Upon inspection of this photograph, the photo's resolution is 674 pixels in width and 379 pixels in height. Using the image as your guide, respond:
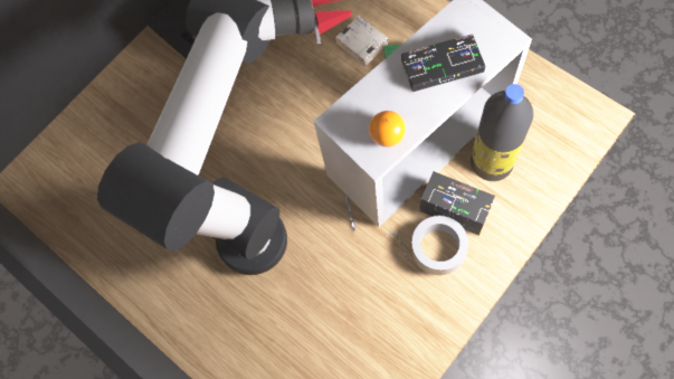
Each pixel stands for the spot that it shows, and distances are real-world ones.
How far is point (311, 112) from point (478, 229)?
0.441 meters

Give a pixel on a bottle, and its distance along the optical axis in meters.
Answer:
(501,133), 1.246 meters

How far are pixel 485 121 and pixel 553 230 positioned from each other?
1180 millimetres

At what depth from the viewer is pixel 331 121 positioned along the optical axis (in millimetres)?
1241

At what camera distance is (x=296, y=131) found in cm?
153.6

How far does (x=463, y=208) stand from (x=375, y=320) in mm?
274

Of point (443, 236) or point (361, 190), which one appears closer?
point (361, 190)

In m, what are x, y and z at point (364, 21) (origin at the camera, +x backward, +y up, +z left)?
(-1.579, 0.374, -0.062)

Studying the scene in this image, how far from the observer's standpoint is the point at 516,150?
1.328 meters

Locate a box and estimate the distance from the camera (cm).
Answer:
(443, 63), 123.6 cm

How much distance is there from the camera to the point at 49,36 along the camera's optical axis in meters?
1.429

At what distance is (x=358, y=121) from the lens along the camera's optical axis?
1.237 m

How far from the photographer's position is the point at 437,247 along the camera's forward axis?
142.5 cm

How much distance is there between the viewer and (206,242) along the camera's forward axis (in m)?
1.467

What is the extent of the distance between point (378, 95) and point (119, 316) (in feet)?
2.113

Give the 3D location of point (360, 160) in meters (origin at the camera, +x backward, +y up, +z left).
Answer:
(-1.211, 0.050, -0.040)

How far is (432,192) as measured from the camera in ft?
4.536

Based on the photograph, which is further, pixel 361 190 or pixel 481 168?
pixel 481 168

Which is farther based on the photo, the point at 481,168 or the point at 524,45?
the point at 481,168
